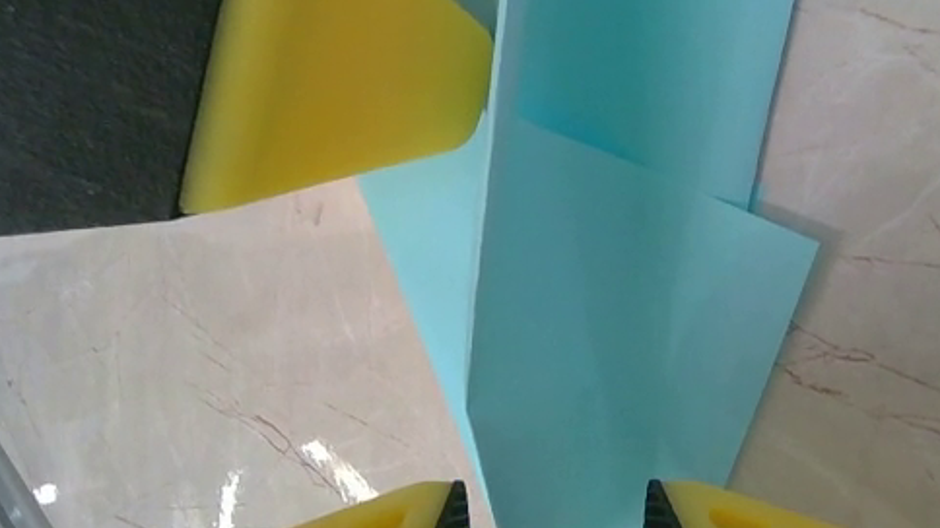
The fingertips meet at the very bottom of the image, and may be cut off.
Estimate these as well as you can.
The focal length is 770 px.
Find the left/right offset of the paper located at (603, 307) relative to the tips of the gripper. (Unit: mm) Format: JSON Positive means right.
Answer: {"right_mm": 7}
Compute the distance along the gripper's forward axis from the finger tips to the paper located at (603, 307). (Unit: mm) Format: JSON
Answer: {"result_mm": 30}
